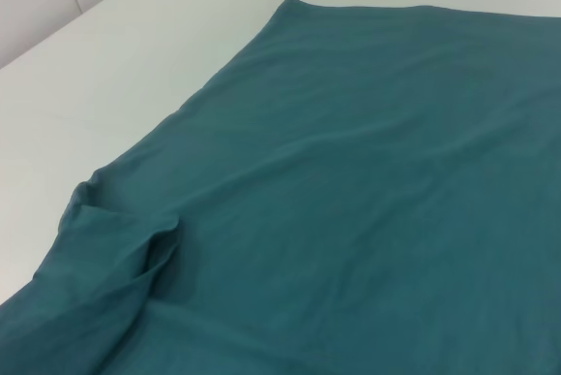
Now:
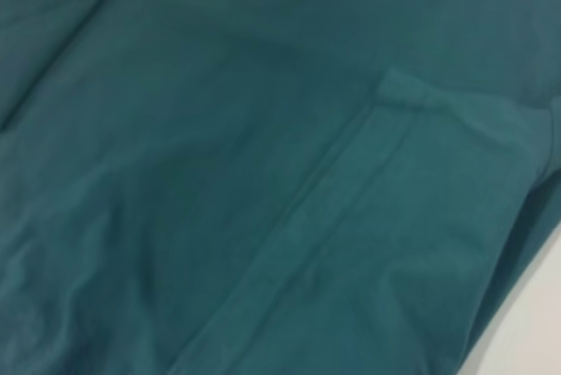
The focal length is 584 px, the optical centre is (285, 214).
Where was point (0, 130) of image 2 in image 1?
out of view
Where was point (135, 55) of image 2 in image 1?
out of view
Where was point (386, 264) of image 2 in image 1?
out of view
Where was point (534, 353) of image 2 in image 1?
out of view
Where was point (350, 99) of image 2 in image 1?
out of view
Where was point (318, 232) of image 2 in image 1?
out of view
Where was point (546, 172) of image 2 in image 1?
out of view
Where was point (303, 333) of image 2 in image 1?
out of view
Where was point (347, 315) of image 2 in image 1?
out of view
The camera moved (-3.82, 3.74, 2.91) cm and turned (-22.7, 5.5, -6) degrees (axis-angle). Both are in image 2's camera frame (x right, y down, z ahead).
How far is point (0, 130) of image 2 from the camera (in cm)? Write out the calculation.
Match in image 1: out of view, so can't triangulate
Depth by eye ≈ 31.6 cm
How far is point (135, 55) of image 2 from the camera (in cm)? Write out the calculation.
Match in image 1: out of view, so can't triangulate
Depth by eye ≈ 33.2 cm
